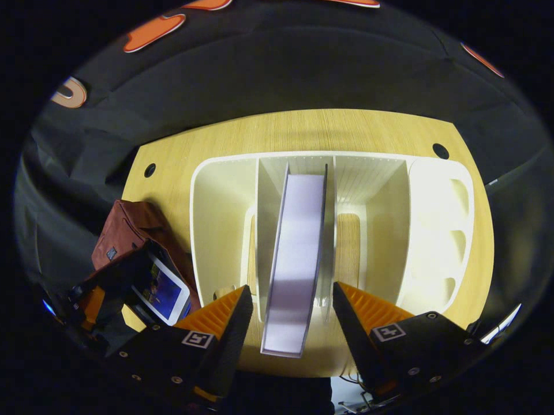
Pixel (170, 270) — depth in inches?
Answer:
approximately 13.2 inches
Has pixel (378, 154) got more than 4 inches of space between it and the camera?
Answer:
yes
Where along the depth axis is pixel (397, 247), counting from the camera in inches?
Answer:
approximately 7.4 inches
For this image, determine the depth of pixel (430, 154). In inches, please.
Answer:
approximately 13.4 inches
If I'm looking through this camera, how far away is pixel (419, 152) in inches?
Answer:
approximately 13.8 inches
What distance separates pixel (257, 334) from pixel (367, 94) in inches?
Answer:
approximately 24.6 inches
